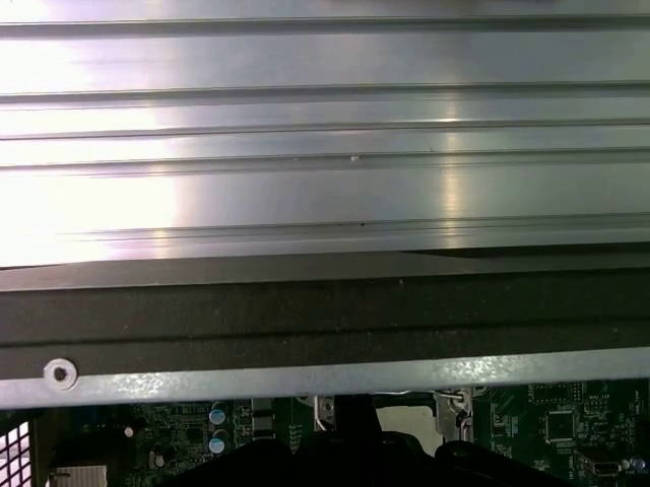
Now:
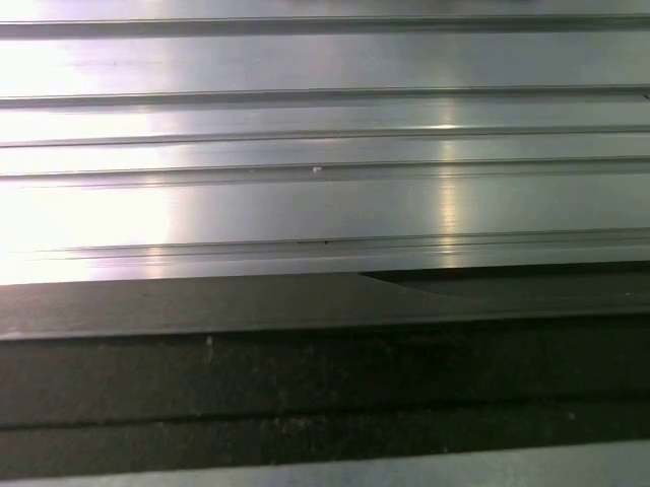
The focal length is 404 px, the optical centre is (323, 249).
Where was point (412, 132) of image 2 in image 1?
[432, 124]
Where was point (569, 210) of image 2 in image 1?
[572, 196]
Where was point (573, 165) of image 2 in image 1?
[577, 155]
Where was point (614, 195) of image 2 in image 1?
[614, 182]
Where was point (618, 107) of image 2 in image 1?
[620, 101]
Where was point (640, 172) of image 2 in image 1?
[637, 162]
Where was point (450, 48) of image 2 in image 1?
[468, 45]
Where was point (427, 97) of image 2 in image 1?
[446, 92]
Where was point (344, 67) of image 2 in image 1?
[371, 63]
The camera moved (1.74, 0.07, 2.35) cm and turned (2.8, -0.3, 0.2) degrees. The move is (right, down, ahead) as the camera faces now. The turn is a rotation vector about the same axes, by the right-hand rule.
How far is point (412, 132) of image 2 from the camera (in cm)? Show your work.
In image 1: (432, 124)
Lens distortion: small
Corrected for the turn = (432, 124) rotated by (-2.8, 0.3, -0.2) degrees = (432, 145)
Disparity in x = 432 - 412 = 20 px
Pixels from centre = 432 - 323 = 109 px
Depth = (focal length * move right - pixels from centre * move ahead) / disparity = (404 * 1.74 - 109 * 2.35) / 20 = (702.96 - 256.15) / 20 = 446.81 / 20 = 22.3 cm
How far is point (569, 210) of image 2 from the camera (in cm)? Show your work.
In image 1: (572, 196)
Lens distortion: small
Corrected for the turn = (572, 196) rotated by (-2.8, 0.3, -0.2) degrees = (573, 215)
Disparity in y = 215 - 210 = 5 px, too small to triangulate
Estimated depth ≈ 22.9 cm
